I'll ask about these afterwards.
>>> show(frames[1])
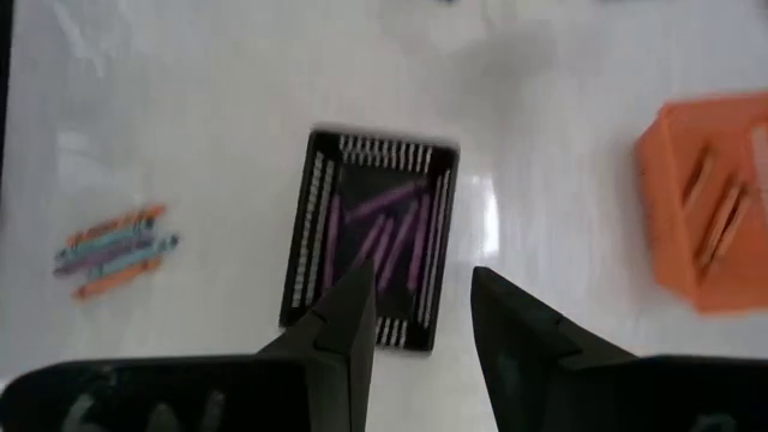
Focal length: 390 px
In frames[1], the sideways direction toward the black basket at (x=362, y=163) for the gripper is left.
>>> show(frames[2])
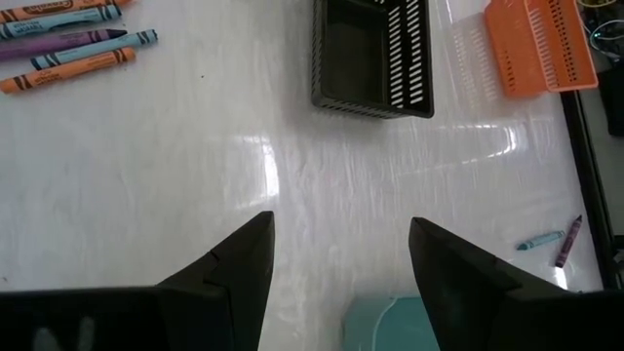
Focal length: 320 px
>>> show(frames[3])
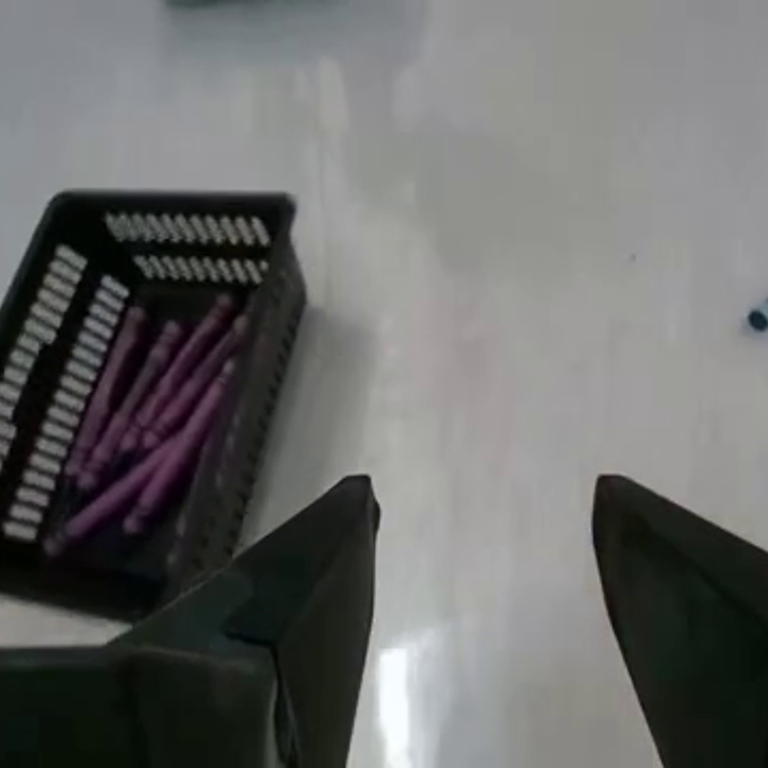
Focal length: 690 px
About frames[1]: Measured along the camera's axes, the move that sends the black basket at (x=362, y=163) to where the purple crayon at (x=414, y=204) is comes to 45 mm right, 35 mm down and 4 mm back.
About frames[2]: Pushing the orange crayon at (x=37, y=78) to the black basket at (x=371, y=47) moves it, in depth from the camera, farther
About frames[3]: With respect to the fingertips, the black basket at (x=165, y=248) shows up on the left side of the frame.
